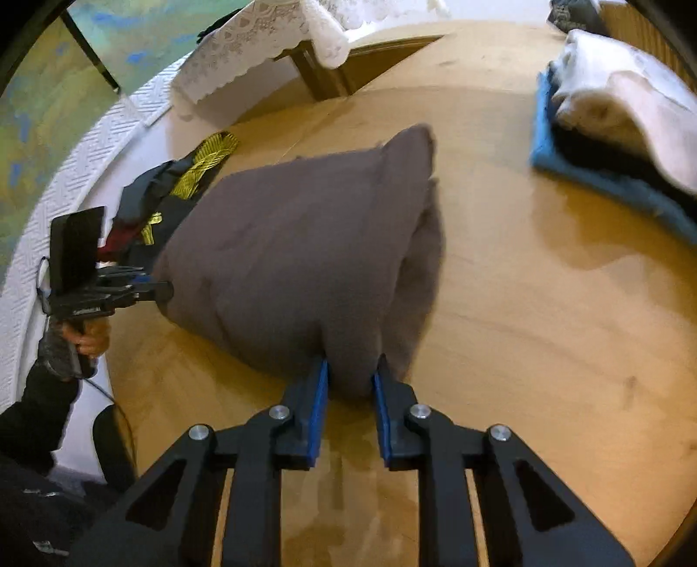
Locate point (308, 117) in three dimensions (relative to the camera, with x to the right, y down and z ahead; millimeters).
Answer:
(-73, -318, 413)

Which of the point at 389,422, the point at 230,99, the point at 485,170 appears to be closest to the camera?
the point at 389,422

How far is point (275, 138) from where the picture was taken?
1.366 feet

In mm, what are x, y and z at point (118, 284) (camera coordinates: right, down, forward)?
(-219, -8, 187)

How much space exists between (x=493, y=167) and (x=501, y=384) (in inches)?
7.46

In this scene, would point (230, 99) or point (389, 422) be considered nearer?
point (389, 422)

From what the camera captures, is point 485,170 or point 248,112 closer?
point 485,170

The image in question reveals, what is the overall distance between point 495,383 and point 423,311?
0.066 meters

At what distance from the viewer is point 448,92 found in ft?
0.993

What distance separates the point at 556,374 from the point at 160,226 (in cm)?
58.8

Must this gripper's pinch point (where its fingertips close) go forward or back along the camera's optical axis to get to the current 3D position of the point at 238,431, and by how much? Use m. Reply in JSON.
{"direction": "back", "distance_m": 0.056}

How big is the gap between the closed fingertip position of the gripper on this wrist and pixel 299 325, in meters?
0.033

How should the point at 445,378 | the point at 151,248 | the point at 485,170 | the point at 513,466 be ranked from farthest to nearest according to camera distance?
the point at 151,248 > the point at 485,170 > the point at 445,378 > the point at 513,466

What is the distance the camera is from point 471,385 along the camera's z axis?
13.7cm

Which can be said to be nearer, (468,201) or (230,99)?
(468,201)

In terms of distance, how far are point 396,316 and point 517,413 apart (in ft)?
0.318

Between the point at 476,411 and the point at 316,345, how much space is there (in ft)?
0.319

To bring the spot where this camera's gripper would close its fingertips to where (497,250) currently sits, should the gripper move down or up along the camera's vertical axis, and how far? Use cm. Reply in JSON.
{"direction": "up", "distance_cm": 6.6}

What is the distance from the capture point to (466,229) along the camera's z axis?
18.6 centimetres

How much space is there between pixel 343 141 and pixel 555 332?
1.051 feet

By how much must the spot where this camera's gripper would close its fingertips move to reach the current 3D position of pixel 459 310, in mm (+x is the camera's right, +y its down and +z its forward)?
(70, -25, 32)

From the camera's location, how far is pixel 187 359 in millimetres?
238

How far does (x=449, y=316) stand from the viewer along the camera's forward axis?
162 mm

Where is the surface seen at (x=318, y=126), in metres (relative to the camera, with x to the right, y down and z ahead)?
(-0.048, -0.268, 0.374)

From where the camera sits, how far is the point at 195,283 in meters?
0.194

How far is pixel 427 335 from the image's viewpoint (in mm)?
163

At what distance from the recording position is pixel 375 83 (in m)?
0.407
